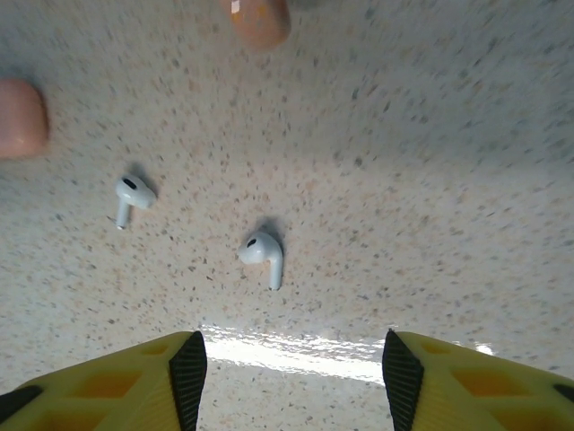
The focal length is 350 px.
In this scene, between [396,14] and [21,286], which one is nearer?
[396,14]

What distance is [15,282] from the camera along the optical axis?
23.9cm

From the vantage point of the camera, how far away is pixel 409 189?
0.167 metres

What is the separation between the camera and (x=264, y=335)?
19.6 cm

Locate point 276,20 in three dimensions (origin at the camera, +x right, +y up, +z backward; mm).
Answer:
(-4, 64, -113)

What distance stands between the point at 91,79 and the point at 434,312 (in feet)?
0.750

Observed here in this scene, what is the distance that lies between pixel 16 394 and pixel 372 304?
0.149m

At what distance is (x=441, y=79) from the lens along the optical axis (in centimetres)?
15.7

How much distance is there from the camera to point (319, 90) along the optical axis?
0.562ft

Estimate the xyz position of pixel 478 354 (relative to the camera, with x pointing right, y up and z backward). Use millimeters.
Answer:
(40, -29, -73)

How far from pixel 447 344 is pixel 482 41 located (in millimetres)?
137

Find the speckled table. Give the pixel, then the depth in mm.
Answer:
[430,180], 164 mm

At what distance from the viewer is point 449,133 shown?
0.522 ft

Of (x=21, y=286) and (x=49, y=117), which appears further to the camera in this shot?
(x=21, y=286)

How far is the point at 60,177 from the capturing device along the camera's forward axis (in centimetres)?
21.8

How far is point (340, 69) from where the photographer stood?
16.8 cm

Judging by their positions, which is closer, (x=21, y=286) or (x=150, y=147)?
(x=150, y=147)

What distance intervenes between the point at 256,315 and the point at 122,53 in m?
0.165
